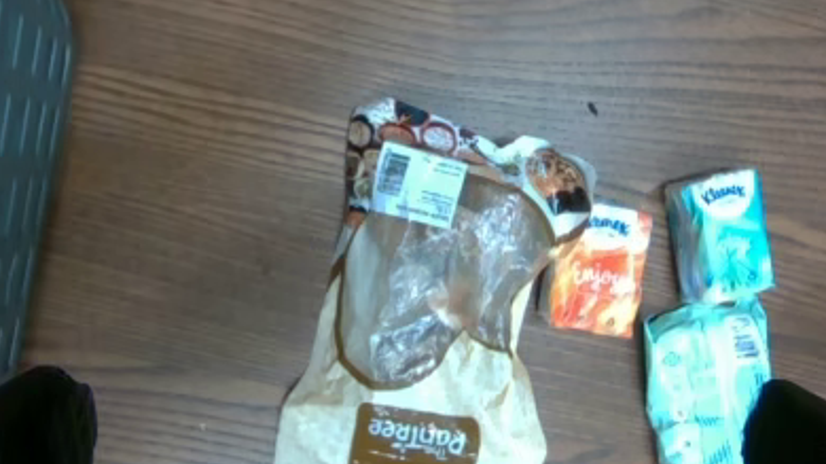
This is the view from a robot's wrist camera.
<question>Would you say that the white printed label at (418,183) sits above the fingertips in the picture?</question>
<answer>Yes.</answer>
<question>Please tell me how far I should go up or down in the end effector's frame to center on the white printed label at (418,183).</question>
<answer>Down 102 mm.</answer>
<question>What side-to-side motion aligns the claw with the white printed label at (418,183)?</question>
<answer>Right 2 mm.</answer>
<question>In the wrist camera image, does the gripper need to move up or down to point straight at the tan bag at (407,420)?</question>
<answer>Down.</answer>
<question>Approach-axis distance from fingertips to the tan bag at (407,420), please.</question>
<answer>205 mm.</answer>
